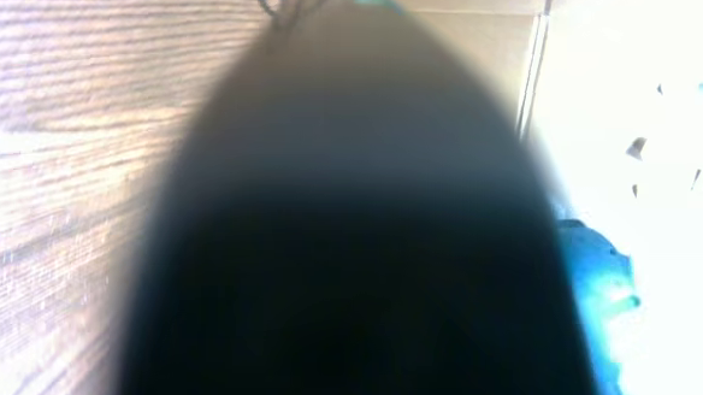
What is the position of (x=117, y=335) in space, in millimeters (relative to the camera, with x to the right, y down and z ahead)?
(-203, 119, 332)

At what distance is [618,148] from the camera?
3.076 feet

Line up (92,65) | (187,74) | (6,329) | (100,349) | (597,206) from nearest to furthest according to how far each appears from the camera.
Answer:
1. (6,329)
2. (92,65)
3. (100,349)
4. (187,74)
5. (597,206)

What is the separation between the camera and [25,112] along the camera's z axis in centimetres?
23.4

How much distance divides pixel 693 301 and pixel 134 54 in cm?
132.3

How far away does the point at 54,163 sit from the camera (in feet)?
0.84

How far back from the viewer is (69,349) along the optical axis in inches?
11.27

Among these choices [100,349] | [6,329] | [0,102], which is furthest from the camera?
[100,349]

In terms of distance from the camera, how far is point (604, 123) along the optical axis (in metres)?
0.93

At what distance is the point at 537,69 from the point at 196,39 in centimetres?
81.2

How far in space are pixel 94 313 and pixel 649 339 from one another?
1.30m

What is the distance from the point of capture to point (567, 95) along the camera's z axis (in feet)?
3.04

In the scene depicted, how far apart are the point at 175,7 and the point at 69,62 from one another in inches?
4.99

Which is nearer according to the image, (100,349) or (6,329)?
(6,329)

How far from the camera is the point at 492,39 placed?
0.92m

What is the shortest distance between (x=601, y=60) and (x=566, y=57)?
0.243 ft

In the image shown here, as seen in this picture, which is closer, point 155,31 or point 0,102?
point 0,102

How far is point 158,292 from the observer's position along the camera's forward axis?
1.193ft

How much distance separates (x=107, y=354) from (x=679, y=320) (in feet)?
4.26

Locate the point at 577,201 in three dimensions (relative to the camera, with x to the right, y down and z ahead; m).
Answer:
(0.570, 0.010, 0.997)

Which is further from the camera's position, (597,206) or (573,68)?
(597,206)

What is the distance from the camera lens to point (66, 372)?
286mm

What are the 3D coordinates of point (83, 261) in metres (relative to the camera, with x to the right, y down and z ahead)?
(-0.203, 0.049, 0.289)
